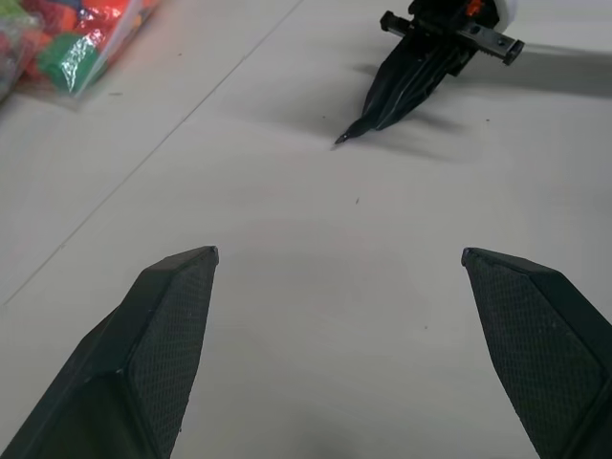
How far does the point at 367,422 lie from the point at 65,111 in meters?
0.35

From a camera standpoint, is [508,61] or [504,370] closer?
[504,370]

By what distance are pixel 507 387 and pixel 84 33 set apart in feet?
1.36

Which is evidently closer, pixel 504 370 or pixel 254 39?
pixel 504 370

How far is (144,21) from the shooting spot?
0.43 m

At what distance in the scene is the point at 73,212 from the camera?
248mm

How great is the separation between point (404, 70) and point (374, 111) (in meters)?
0.03

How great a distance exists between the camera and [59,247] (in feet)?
0.76

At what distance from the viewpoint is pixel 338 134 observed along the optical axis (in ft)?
0.87

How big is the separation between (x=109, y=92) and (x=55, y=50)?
0.05 meters

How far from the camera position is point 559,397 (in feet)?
0.21

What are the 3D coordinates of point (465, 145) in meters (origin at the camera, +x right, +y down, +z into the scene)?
(0.103, -0.056, 0.246)

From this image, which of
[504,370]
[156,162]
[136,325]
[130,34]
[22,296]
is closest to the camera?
[136,325]

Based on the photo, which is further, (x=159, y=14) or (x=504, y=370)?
(x=159, y=14)

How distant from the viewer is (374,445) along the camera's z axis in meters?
0.12

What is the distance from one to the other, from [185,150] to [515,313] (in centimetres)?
25.0

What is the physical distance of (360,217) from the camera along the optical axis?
0.22 metres

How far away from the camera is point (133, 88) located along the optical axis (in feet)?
1.12

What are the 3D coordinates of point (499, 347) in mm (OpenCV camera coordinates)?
(44, 27, 85)

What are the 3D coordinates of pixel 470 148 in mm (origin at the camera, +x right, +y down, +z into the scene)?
(107, -53, 244)

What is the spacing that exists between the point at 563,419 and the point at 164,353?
71 mm

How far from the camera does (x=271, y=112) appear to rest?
0.963ft

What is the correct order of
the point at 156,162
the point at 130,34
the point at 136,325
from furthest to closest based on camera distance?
the point at 130,34 → the point at 156,162 → the point at 136,325
